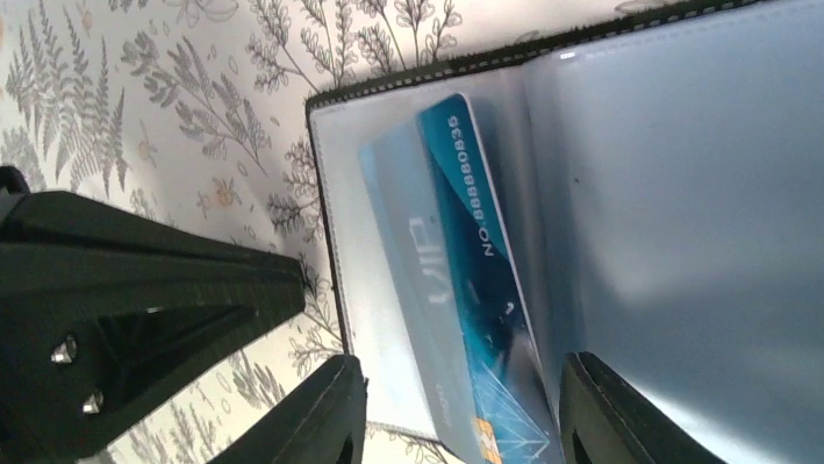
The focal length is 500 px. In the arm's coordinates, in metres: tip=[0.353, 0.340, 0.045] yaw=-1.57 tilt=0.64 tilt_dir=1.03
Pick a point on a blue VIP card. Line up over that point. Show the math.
Blue VIP card: at (424, 163)
Where the gripper would land: (490, 363)
Offset right in the image ≈ -0.015 m
Offset up in the image ≈ 0.040 m
Image right, in the arm's axes = (cos(yaw), sin(yaw)) = (cos(-1.57), sin(-1.57)) = (0.001, -1.000)
Image up, in the arm's axes = (-sin(yaw), cos(yaw)) = (1.000, 0.001)
Move = offset right * image right + offset up * image up = -0.015 * (0.001, -1.000) + 0.040 * (1.000, 0.001) = (0.040, 0.015) m
New position = tip + move = (0.353, 0.340) + (0.040, 0.015) = (0.393, 0.355) m
Length of the move = sqrt(0.040^2 + 0.015^2) = 0.043 m
Lined up before the move (within 0.02 m)? 0.043 >= 0.02, so no
